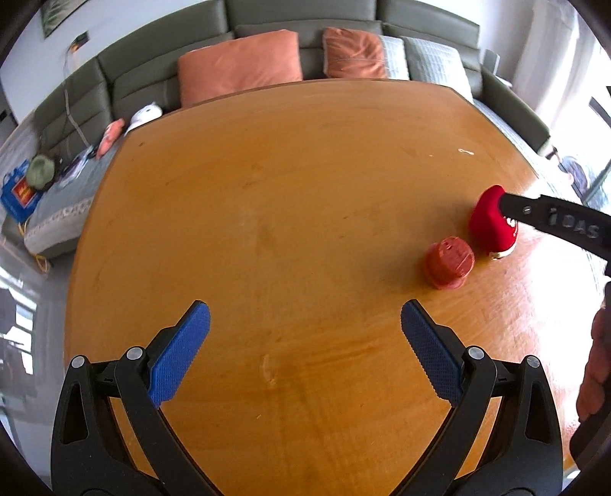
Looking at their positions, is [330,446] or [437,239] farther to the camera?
[437,239]

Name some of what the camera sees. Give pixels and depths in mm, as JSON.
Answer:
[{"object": "orange-brown wooden table", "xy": [267, 214], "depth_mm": 226}, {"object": "dark green sofa", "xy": [152, 76], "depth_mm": 754}, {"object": "carton", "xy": [492, 224], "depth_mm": 172}]

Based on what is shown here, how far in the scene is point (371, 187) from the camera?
9.45 inches

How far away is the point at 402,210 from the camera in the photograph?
0.737 feet

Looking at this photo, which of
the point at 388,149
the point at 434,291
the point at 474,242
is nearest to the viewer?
the point at 434,291

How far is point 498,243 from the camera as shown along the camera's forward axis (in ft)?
0.564

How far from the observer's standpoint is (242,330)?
0.172 m

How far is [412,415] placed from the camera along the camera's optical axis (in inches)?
5.19

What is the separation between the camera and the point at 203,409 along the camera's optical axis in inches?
5.41

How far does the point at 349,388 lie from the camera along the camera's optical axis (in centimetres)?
14.7

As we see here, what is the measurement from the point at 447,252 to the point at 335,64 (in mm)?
1012

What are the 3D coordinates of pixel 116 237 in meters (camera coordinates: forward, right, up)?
(0.220, -0.234, 0.008)

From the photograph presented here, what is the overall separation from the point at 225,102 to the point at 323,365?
1.419ft

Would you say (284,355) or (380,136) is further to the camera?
(380,136)

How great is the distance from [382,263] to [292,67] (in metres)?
1.005

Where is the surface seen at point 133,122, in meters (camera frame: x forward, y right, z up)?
(0.764, -0.809, 0.563)

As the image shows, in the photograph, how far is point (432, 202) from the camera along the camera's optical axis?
230 millimetres

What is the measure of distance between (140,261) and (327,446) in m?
0.243
